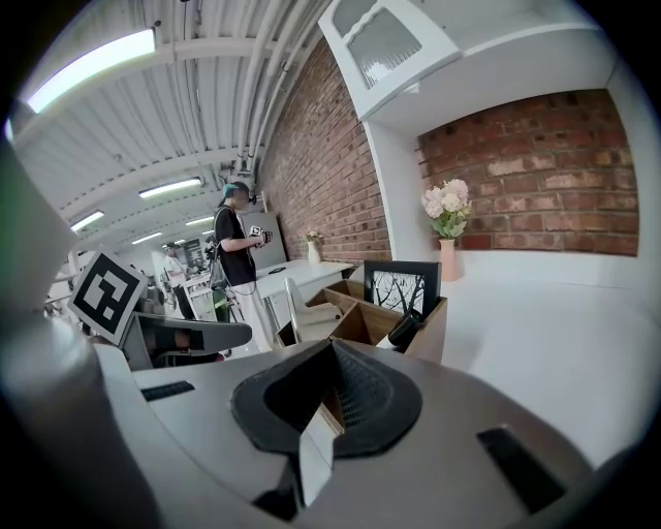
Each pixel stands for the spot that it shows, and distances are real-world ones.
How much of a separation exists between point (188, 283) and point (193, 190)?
8.078ft

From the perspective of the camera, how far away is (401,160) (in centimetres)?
41.1

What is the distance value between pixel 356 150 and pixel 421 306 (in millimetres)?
904

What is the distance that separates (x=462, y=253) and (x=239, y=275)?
51.63 inches

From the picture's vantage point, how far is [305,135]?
1.123 metres

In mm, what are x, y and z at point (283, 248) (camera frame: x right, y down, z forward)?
(-818, -241, 2531)

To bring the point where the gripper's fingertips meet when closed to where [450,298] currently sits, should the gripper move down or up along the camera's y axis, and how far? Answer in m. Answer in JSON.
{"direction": "down", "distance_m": 0.037}

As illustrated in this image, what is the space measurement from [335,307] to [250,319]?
1.234 m

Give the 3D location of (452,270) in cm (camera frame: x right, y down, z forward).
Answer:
(37.0, 2.2, 41.1)

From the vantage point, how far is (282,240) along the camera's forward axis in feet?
8.156

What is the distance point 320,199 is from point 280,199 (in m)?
1.153

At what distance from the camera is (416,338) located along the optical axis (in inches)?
4.63

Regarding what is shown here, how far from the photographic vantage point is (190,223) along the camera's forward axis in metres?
3.221

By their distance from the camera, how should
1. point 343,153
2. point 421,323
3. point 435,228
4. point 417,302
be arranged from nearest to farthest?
point 421,323 < point 417,302 < point 435,228 < point 343,153

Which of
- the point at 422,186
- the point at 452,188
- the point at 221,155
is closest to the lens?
the point at 452,188

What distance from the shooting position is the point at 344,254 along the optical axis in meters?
1.147

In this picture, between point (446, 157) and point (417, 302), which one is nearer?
point (417, 302)

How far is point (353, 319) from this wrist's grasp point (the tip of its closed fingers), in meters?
0.100

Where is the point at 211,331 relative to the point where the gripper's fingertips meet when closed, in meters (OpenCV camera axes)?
(-0.115, 0.015, 0.019)

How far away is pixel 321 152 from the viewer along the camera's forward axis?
1.016 m

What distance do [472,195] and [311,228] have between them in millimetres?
1300

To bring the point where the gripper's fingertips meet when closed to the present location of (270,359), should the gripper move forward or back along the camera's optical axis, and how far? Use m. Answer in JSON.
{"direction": "back", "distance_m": 0.030}

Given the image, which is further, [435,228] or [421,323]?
[435,228]

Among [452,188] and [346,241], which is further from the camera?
[346,241]

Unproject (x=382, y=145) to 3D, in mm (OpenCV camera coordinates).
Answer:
(141, -331, 366)

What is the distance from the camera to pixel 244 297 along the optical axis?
112.7cm

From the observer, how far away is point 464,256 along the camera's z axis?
42.7 centimetres
